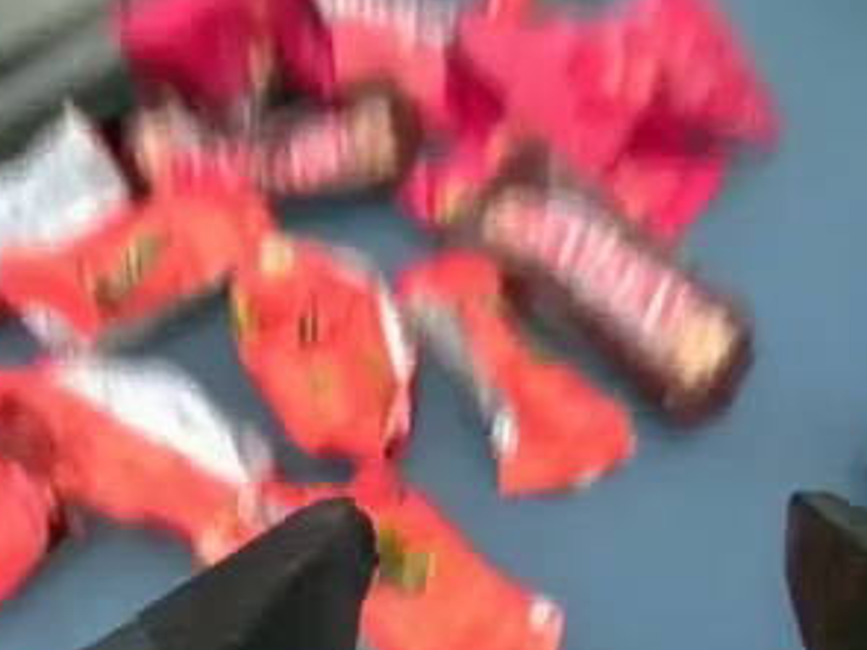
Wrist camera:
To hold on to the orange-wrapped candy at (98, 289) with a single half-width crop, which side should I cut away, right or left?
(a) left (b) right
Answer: (b)
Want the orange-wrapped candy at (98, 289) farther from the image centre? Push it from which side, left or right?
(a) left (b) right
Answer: (b)
